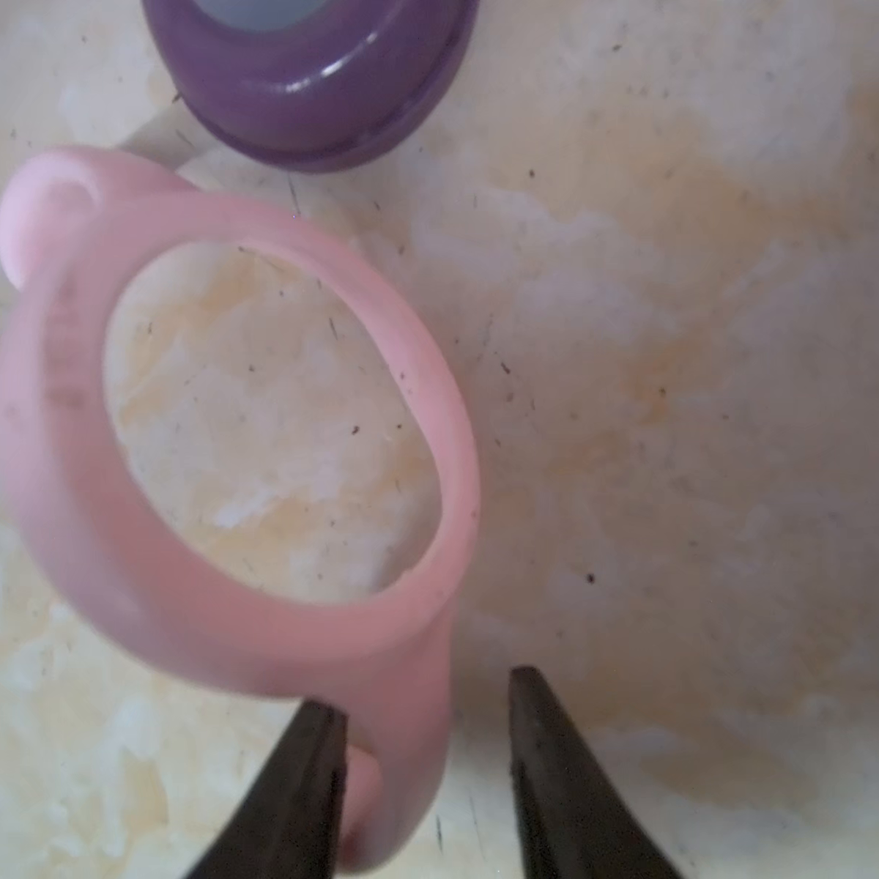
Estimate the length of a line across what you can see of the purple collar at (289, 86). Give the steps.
Physical size ≈ 5.4 cm
Opposite edges: (175, 86), (449, 86)
Size in the image = 449 - 175 = 274 px
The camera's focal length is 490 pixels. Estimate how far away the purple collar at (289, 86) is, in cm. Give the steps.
Depth = focal length · physical size / size in the image = 490 · 5.4 / 274 = 9.7 cm
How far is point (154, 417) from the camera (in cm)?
11.9
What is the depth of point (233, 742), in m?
0.119
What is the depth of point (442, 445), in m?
0.100
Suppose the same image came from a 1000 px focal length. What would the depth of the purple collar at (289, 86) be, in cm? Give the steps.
Depth = focal length · physical size / size in the image = 1000 · 5.4 / 274 = 19.7 cm
